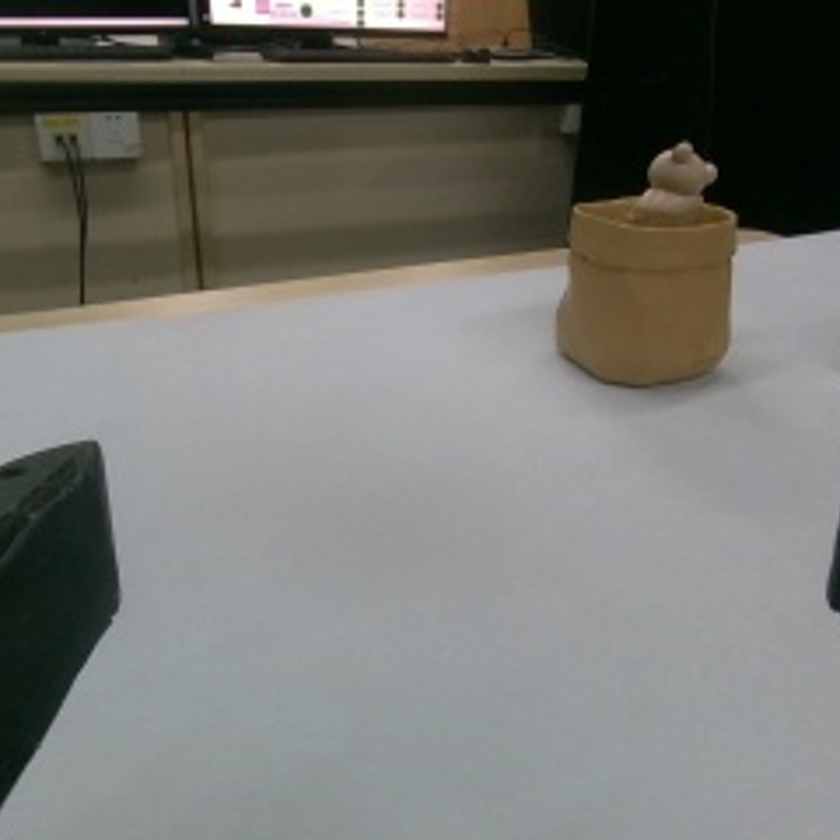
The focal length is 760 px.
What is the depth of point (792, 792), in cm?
17.7
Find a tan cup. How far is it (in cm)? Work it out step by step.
Position in the image: (645, 306)
Opposite edges: (569, 290), (730, 296)
Span in pixels = √((730 - 569)² + (296 - 290)²) = 161 px
True span ≈ 7.6 cm
Depth = focal length · true span / span in pixels = 760 · 7.6 / 161 = 35.9 cm
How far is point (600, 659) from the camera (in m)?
0.212
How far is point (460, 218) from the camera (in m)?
1.709
